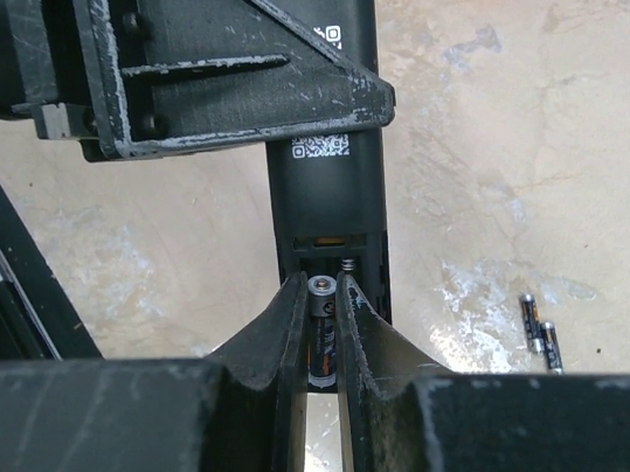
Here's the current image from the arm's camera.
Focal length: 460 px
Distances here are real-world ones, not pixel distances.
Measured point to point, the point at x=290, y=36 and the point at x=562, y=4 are 16.2 inches apart.
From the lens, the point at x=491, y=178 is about 15.1 inches away.
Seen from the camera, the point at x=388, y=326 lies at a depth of 3.9 inches.
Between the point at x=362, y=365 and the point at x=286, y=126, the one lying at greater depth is the point at x=286, y=126.
